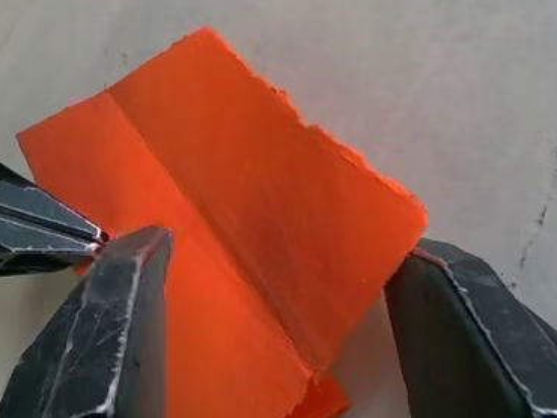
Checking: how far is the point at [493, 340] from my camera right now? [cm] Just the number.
7.0
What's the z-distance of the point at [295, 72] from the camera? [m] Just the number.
0.150
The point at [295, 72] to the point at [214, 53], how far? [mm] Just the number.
22
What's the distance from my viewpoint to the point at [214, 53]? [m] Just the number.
0.150
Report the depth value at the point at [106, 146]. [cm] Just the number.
16.5
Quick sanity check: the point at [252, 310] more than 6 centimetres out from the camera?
yep
